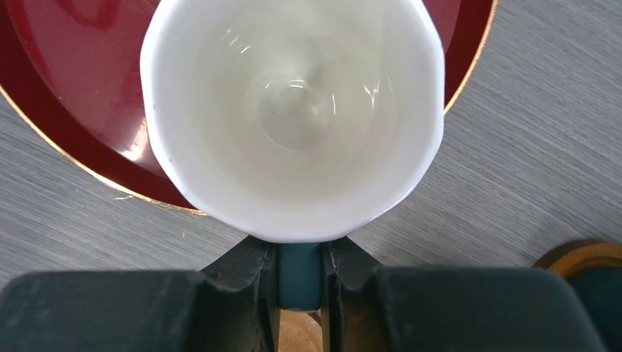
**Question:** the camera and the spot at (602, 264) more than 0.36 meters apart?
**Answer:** Nope.

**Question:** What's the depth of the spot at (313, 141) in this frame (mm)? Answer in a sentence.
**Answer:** The spot at (313, 141) lies at roughly 122 millimeters from the camera.

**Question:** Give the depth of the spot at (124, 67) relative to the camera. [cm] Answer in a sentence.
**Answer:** The camera sees the spot at (124, 67) at a depth of 19.6 centimeters.

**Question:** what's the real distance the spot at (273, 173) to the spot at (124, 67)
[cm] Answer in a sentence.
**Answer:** The spot at (273, 173) and the spot at (124, 67) are 15.1 centimeters apart.

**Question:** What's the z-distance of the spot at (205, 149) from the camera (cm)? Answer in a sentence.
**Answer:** The range from the camera to the spot at (205, 149) is 9.4 centimeters.

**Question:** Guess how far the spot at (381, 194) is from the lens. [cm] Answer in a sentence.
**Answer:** The estimated depth of the spot at (381, 194) from the camera is 9.4 centimeters.

